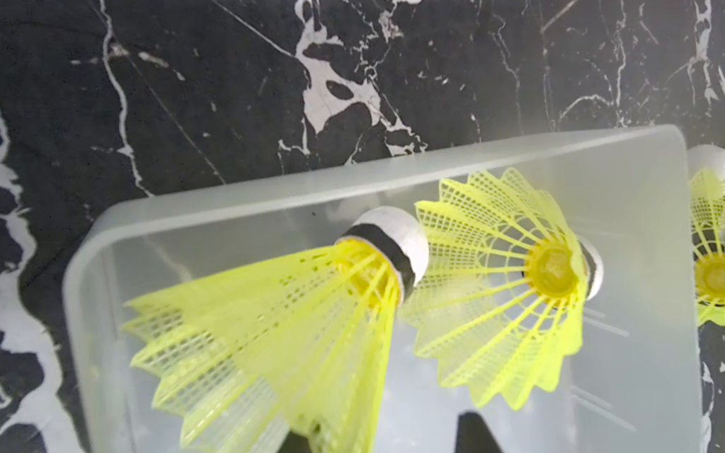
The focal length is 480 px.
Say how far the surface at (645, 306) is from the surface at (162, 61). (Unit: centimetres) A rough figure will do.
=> Around 18cm.
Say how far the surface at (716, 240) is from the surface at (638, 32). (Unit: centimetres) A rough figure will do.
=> Around 10cm.
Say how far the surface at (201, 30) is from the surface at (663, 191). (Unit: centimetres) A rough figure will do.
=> Around 15cm.
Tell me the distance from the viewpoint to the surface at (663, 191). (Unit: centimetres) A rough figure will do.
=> Maybe 15cm.
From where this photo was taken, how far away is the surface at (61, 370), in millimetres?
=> About 131mm.
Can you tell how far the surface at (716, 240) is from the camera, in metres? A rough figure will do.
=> I'd estimate 0.21m.
